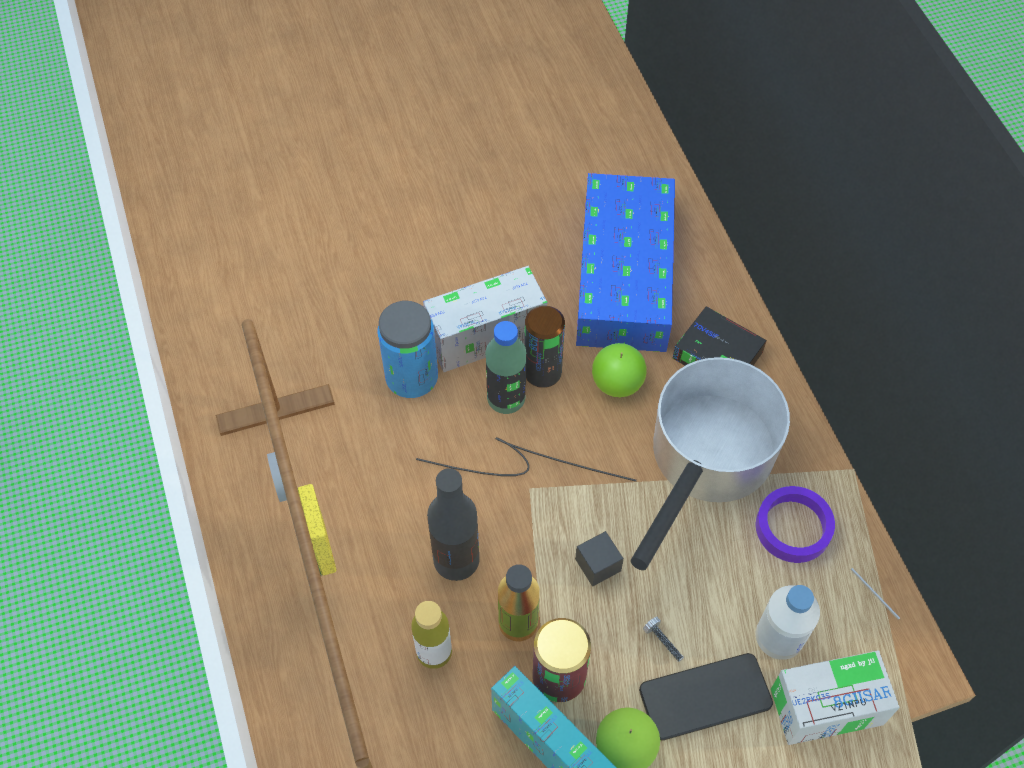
How much distance separates the camera from the box at column 718, row 340? No need to be exact. 177 centimetres.
what is distance of the phone at column 706, row 696 to the camera
No need to be exact. 154 centimetres.
Depth to the bolt at column 662, row 637, please. No need to be exact. 157 centimetres.
Find the distance between the surface at column 889, row 435 and the camera. No need to be exact. 209 centimetres.
What's nearer the camera in this picture, the surface at column 553, row 708 or the surface at column 884, row 31? The surface at column 553, row 708.
Along the viewing direction, how far away is the surface at column 450, row 427? No need to be exact. 174 centimetres.
